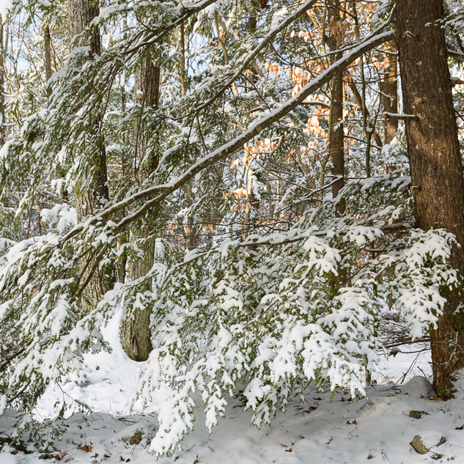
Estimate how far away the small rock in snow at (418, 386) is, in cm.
393.4
